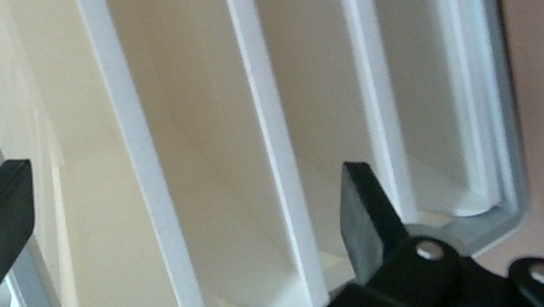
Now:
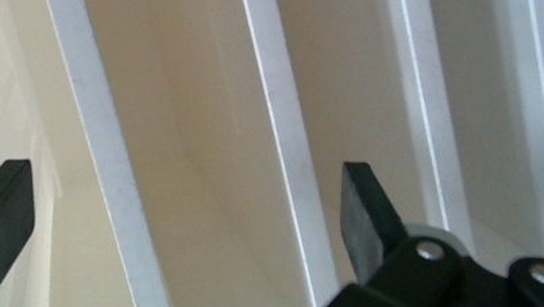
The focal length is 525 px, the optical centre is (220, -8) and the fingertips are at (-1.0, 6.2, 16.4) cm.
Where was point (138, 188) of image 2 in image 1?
[155, 145]
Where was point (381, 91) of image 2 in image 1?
[336, 60]
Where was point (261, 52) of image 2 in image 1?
[243, 39]
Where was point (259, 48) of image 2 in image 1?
[242, 36]
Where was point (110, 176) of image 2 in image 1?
[134, 138]
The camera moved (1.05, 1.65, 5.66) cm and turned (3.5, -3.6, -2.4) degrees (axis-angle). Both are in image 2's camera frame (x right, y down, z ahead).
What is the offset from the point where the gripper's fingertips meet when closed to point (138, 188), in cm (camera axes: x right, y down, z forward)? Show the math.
Match in image 1: (155, 145)
Lens distortion: small
With the camera's turn undone = (155, 145) rotated by (-3.5, 3.6, 2.4) degrees = (180, 177)
Disparity in x = 180 − 138 = 42 px
Pixels from centre = 180 − 220 = -40 px
Depth = (focal length × move right − pixels from centre × move ahead) / disparity = (525 × 1.05 − (-40) × 5.66) / 42 = (551.25 − (-226.4)) / 42 = 777.65 / 42 = 18.5 cm
Right of the camera = (x − centre x) × depth / focal length = (138 − 220) × 18.5 / 525 = -2.9 cm
Down from the camera = (y − centre y) × depth / focal length = (188 − (-8)) × 18.5 / 525 = 6.9 cm
From the fingertips = (right, down, depth) − fingertips = (-2.9, 6.9, 18.5) − (-1.0, 6.2, 16.4) = (-1.9, 0.7, 2.1) cm
Between the fingers? no
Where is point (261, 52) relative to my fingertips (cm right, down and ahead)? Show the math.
Match in image 1: (243, 39)
Lens distortion: small
With the camera's turn undone = (243, 39) rotated by (-3.5, 3.6, 2.4) degrees = (274, 73)
Disparity in y = 73 − 52 = 21 px
Pixels from centre = 73 − (-8) = 81 px
Depth = (focal length × move down − pixels from centre × move ahead) / disparity = (525 × 1.65 − 81 × 5.66) / 21 = (866.25 − 458.46) / 21 = 407.79 / 21 = 19.4 cm
Right of the camera = (x − centre x) × depth / focal length = (261 − 220) × 19.4 / 525 = 1.5 cm
Down from the camera = (y − centre y) × depth / focal length = (52 − (-8)) × 19.4 / 525 = 2.2 cm
From the fingertips = (right, down, depth) − fingertips = (1.5, 2.2, 19.4) − (-1.0, 6.2, 16.4) = (2.5, -4.0, 3.0) cm
Between the fingers? no
